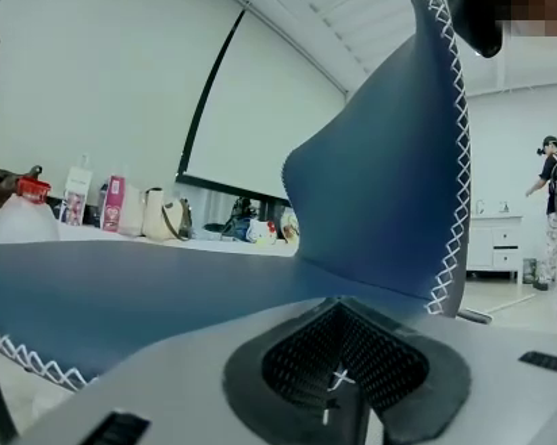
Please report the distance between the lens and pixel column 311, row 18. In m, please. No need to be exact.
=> 1.66 m.
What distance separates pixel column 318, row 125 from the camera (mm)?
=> 2212 mm.
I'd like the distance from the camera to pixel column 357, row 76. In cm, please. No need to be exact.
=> 233 cm.
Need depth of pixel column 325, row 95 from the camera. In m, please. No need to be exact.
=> 2.29 m.
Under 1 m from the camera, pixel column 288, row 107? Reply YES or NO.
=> NO.
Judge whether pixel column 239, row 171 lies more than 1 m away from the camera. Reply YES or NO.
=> YES.
